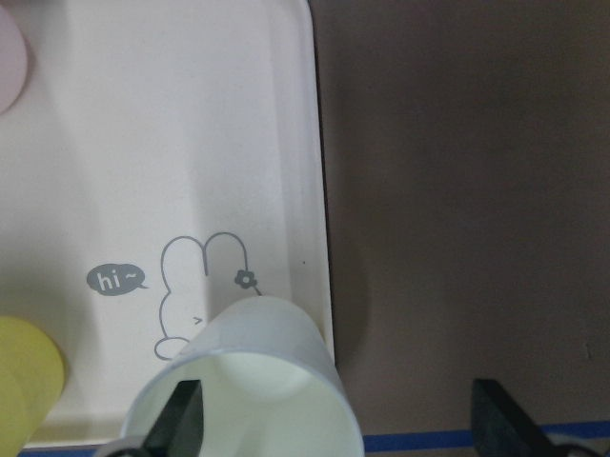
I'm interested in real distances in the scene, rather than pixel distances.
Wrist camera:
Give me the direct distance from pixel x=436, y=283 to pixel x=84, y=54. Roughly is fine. Around 189 millimeters
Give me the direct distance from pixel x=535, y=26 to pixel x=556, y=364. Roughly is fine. Around 160 millimeters
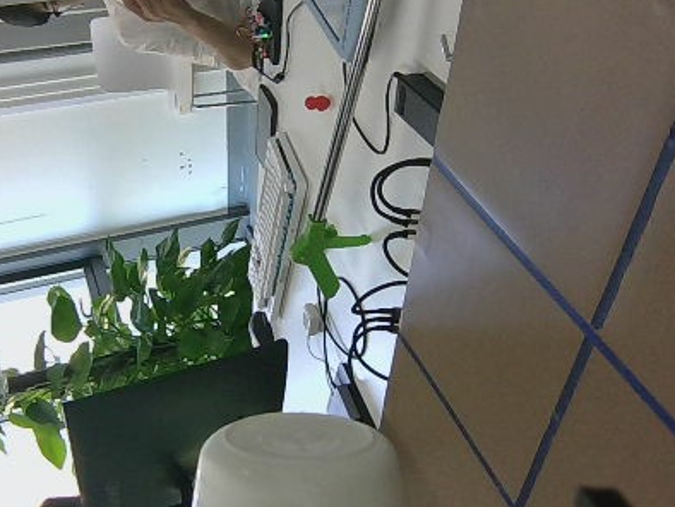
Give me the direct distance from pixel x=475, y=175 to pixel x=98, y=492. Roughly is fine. Around 783 millimeters
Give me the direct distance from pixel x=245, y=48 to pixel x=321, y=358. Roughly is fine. Around 609 millimeters
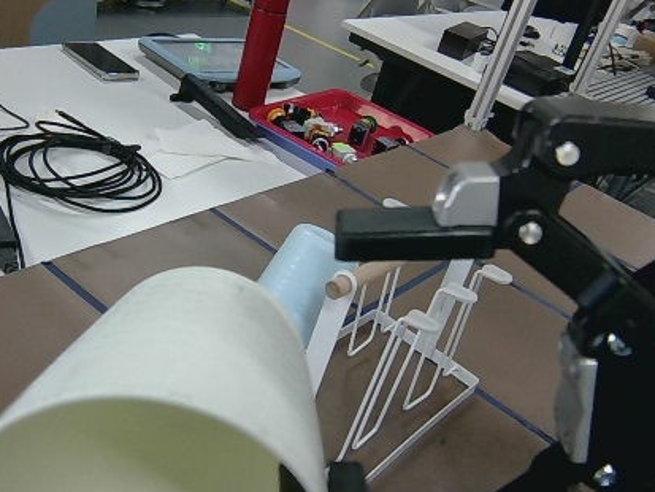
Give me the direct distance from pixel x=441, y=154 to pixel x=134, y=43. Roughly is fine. Around 706 millimeters
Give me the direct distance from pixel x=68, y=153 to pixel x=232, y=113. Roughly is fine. Around 324 millimeters
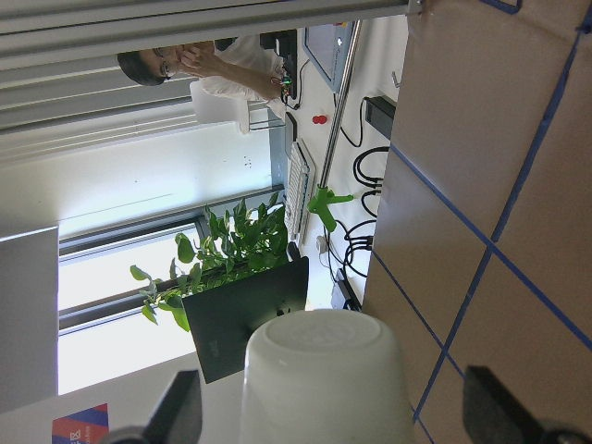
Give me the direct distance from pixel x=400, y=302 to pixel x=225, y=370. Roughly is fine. Around 678 millimeters
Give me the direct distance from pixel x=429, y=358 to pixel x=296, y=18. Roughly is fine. Around 587 millimeters
